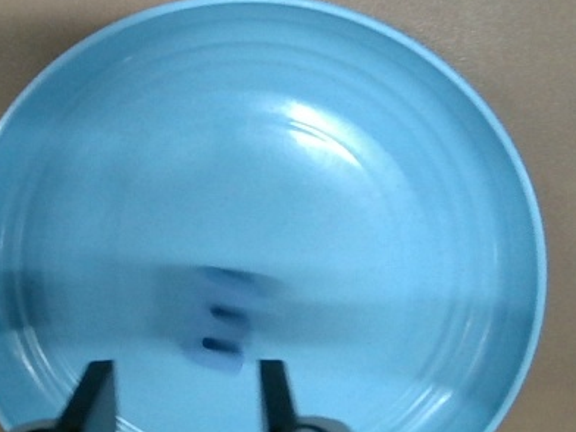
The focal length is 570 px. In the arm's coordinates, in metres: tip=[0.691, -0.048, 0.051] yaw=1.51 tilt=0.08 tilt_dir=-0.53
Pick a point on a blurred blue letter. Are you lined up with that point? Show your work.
Blurred blue letter: pixel (221, 326)
Going straight down, the gripper lands at: (197, 319)
Offset right in the image ≈ 0.009 m
Offset up in the image ≈ -0.001 m
Image right, in the arm's axes = (cos(yaw), sin(yaw)) = (cos(1.51), sin(1.51)) = (0.061, 0.998)
Image up, in the arm's axes = (-sin(yaw), cos(yaw)) = (-0.998, 0.061)
Move = offset right · image right + offset up · image up = 0.009 · (0.061, 0.998) + (-0.001) · (-0.998, 0.061) = (0.002, 0.009) m
New position = tip + move = (0.691, -0.048) + (0.002, 0.009) = (0.693, -0.039) m
Length of the move = √(0.002² + 0.009²) = 0.009 m
Lined up (within 0.02 m)? 0.009 < 0.02, so yes
